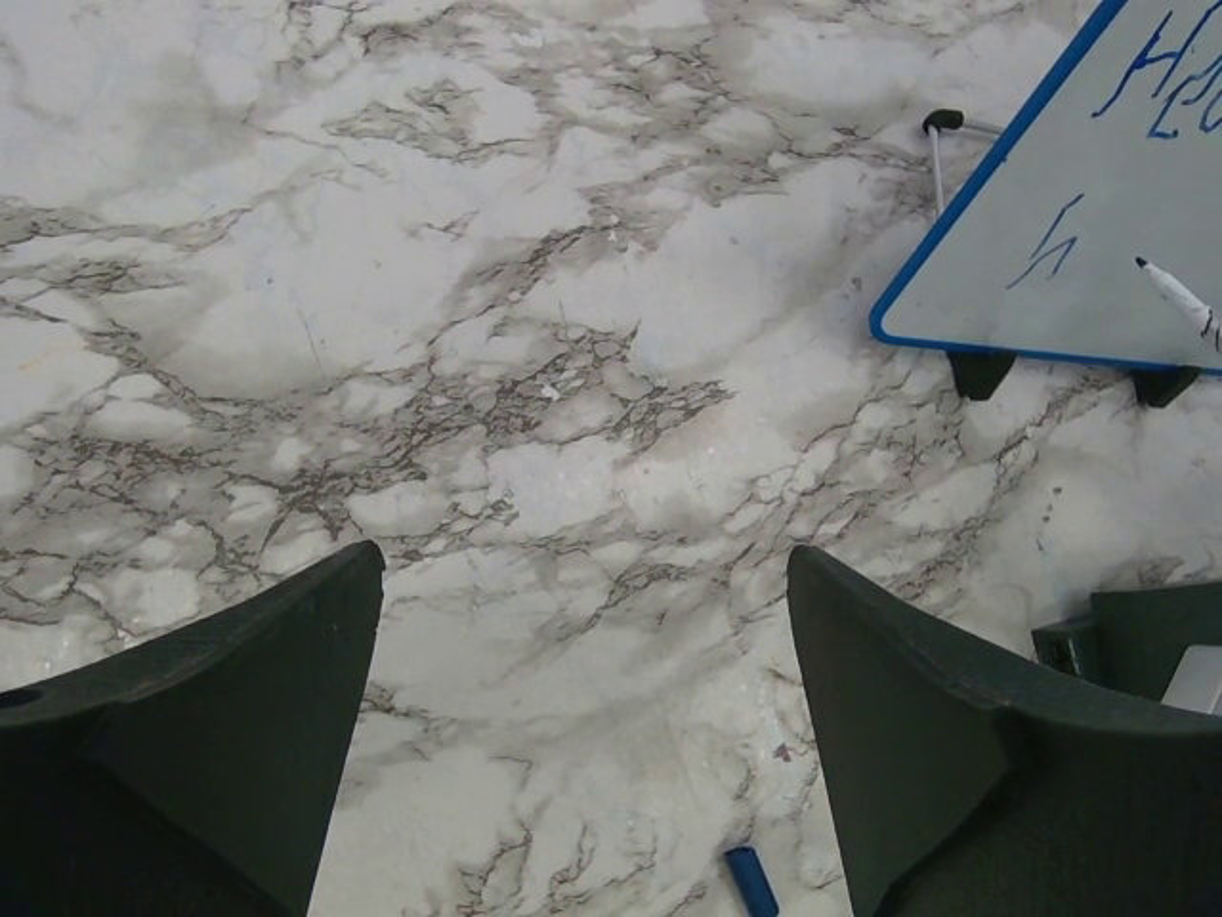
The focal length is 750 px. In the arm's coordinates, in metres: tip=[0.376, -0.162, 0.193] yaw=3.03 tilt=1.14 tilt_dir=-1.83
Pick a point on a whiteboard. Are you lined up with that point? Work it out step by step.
Whiteboard: pixel (1100, 176)
Where the gripper would land if lowered vertically: (468, 607)
Gap right in the image ~ 0.234 m
Gap up in the image ~ 0.173 m
Image right, in the arm's axes = (cos(yaw), sin(yaw)) = (cos(3.03), sin(3.03)) = (-0.994, 0.111)
Image up, in the arm's axes = (-sin(yaw), cos(yaw)) = (-0.111, -0.994)
Move = gap right * image right + gap up * image up = 0.234 * (-0.994, 0.111) + 0.173 * (-0.111, -0.994) = (-0.252, -0.146) m
New position = tip + move = (0.376, -0.162) + (-0.252, -0.146) = (0.124, -0.308) m
Length of the move = sqrt((-0.252)**2 + (-0.146)**2) = 0.291 m
Lined up (within 0.02 m)? 0.291 >= 0.02, so no
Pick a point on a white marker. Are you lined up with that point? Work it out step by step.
White marker: pixel (1177, 295)
Where the gripper would land if lowered vertically: (468, 607)
Gap right in the image ~ 0.338 m
Gap up in the image ~ 0.158 m
Image right, in the arm's axes = (cos(yaw), sin(yaw)) = (cos(3.03), sin(3.03)) = (-0.994, 0.111)
Image up, in the arm's axes = (-sin(yaw), cos(yaw)) = (-0.111, -0.994)
Move = gap right * image right + gap up * image up = 0.338 * (-0.994, 0.111) + 0.158 * (-0.111, -0.994) = (-0.354, -0.120) m
New position = tip + move = (0.376, -0.162) + (-0.354, -0.120) = (0.022, -0.282) m
Length of the move = sqrt((-0.354)**2 + (-0.120)**2) = 0.374 m
Lined up (within 0.02 m)? 0.374 >= 0.02, so no
